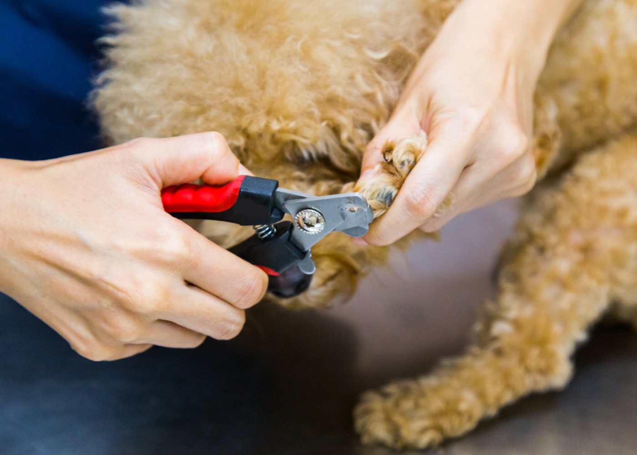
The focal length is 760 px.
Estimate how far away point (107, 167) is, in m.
0.285
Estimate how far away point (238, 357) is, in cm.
41.2
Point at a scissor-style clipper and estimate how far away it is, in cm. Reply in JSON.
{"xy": [269, 216], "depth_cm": 29.0}
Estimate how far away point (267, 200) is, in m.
0.285
